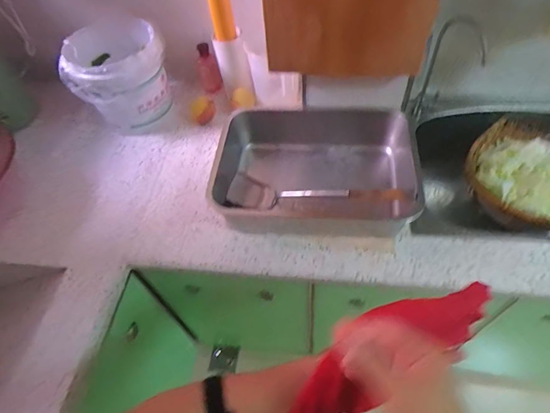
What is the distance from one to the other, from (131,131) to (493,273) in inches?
33.32

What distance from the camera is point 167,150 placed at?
868mm

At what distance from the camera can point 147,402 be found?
368mm

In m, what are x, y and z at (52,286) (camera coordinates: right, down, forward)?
(-0.430, 0.155, 0.701)

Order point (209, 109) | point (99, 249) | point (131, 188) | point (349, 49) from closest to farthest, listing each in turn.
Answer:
point (349, 49)
point (99, 249)
point (131, 188)
point (209, 109)

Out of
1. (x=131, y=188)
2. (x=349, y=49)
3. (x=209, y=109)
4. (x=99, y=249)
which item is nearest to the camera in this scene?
(x=349, y=49)

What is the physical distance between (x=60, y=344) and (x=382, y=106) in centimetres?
75.3

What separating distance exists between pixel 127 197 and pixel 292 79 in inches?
17.90

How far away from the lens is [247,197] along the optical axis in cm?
69.6

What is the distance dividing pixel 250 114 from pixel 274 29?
216 mm

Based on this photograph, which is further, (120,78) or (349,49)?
(120,78)

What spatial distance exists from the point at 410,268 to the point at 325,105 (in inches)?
15.09

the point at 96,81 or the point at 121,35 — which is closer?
the point at 96,81

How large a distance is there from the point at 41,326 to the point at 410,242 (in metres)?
0.691

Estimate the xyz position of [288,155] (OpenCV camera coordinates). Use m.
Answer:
(0.031, -0.118, 0.841)

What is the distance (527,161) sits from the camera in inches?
31.52

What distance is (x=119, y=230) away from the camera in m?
0.749

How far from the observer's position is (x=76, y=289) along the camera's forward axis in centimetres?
68.5

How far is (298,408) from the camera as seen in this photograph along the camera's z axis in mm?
363

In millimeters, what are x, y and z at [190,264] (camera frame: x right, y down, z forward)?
(-164, 111, 702)

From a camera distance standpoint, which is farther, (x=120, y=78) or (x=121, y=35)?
(x=121, y=35)

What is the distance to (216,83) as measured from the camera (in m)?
0.975

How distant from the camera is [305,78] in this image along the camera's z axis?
720 mm
